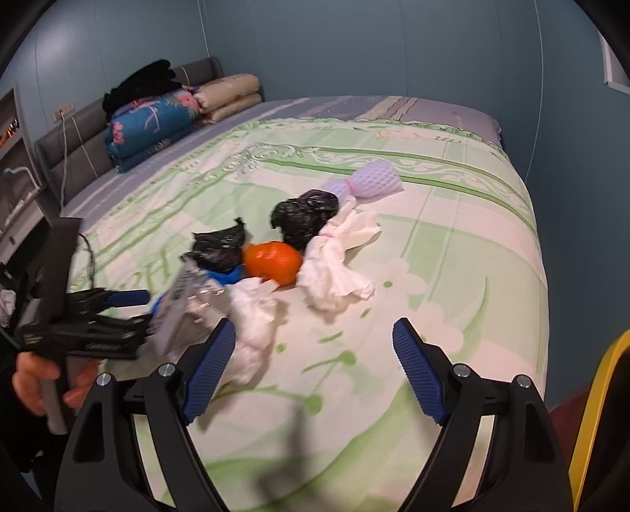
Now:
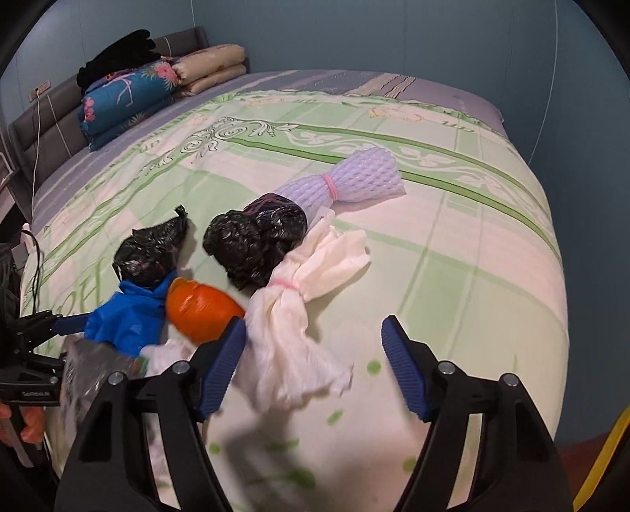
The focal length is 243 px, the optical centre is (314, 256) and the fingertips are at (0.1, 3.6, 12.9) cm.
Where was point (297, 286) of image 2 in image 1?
[336, 237]
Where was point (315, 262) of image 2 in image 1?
[346, 225]
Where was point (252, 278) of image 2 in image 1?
[305, 238]
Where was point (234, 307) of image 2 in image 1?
[295, 254]
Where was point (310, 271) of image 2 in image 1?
[343, 230]
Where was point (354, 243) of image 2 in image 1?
[369, 218]
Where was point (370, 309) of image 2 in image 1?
[383, 256]
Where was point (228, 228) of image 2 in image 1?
[291, 206]
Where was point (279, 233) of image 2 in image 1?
[324, 207]
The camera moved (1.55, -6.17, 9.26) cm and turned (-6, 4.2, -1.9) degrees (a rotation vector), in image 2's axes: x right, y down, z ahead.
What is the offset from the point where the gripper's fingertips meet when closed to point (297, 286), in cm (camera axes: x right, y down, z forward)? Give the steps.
Same point in image 1: (336, 237)
Lens distortion: small
Without the rotation = (336, 237) rotated by (6, -4.2, 1.9) degrees = (319, 212)
Shift in y = 212 - 286 = -74 px
Pixels from centre = 212 - 256 = -44 px
Depth = (focal length × move down - pixels from centre × move ahead) / shift = (243 × (-6.17) - (-44) × 9.26) / (-74) = (-1499.31 - (-407.44)) / (-74) = -1091.87 / (-74) = 14.8 cm
Right of the camera = (x - centre x) × depth / focal length = (297 - 314) × 14.8 / 243 = -1.0 cm
Down from the camera = (y - centre y) × depth / focal length = (286 - 256) × 14.8 / 243 = 1.8 cm
Offset = (right, down, depth) - fingertips = (-1.0, 1.8, 14.8) - (0.1, 3.6, 12.9) = (-1.1, -1.8, 1.9) cm
Would the fingertips close on that exact spot? no
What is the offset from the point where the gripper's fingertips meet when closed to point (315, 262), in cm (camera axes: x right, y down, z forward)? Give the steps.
Same point in image 1: (346, 225)
Lens distortion: small
Without the rotation = (346, 225) rotated by (6, -4.2, 1.9) degrees = (330, 200)
Shift in y = 200 - 262 = -62 px
Pixels from centre = 200 - 256 = -56 px
Depth = (focal length × move down - pixels from centre × move ahead) / shift = (243 × (-6.17) - (-56) × 9.26) / (-62) = (-1499.31 - (-518.56)) / (-62) = -980.75 / (-62) = 15.8 cm
Right of the camera = (x - centre x) × depth / focal length = (315 - 314) × 15.8 / 243 = 0.1 cm
Down from the camera = (y - centre y) × depth / focal length = (262 - 256) × 15.8 / 243 = 0.4 cm
Offset = (right, down, depth) - fingertips = (0.1, 0.4, 15.8) - (0.1, 3.6, 12.9) = (0.0, -3.2, 2.9) cm
Would the fingertips close on that exact spot? no
